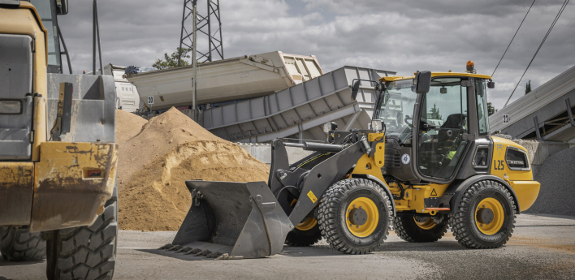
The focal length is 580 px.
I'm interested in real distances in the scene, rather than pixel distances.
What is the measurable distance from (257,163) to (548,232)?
302 inches

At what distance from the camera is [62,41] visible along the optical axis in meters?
5.11

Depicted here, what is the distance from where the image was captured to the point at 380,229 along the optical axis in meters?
7.77

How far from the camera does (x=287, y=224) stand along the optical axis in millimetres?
7218

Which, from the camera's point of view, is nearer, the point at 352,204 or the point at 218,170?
the point at 352,204

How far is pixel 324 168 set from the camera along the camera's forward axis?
7.80 m

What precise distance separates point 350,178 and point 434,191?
1.73m

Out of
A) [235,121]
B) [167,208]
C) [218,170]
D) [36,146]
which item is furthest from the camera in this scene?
[235,121]

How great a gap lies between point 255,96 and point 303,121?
326 cm

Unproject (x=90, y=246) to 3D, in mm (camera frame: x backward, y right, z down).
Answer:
(-4280, -1474, 796)

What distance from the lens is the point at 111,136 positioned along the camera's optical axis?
159 inches

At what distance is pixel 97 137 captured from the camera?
397 centimetres

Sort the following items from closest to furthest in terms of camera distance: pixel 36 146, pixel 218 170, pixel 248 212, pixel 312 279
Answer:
pixel 36 146 < pixel 312 279 < pixel 248 212 < pixel 218 170

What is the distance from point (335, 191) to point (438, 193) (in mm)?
2135

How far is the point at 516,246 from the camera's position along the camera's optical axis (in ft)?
29.8

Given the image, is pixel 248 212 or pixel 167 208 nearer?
pixel 248 212

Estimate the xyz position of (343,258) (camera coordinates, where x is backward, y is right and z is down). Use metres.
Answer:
(-7.25, 0.71, 1.49)

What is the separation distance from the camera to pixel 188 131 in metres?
16.5

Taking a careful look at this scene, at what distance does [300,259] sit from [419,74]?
3.07 metres

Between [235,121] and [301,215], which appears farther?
[235,121]

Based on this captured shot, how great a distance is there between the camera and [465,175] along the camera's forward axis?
8849 mm

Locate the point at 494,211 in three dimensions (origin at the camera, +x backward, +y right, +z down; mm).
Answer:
(-8810, 3131, 1083)

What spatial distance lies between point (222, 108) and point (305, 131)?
152 inches
